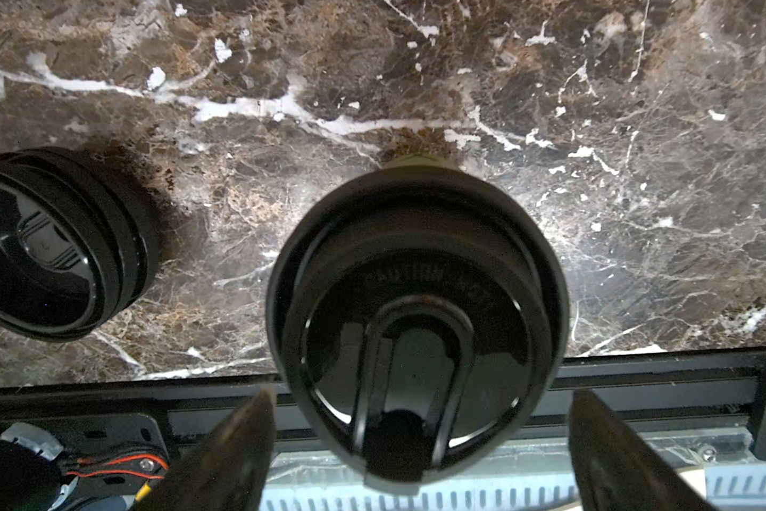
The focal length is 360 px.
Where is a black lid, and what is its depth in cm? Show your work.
Pixel: (416, 301)
Opposite edges: (334, 191), (501, 441)
Size in the image = √((501 - 334)² + (441 - 191)²) = 301 px
Real size ≈ 8.0 cm
Depth = focal length · real size / size in the image = 360 · 8.0 / 301 = 9.6 cm
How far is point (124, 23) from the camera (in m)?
0.181
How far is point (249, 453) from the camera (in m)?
0.083
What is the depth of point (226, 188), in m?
0.206
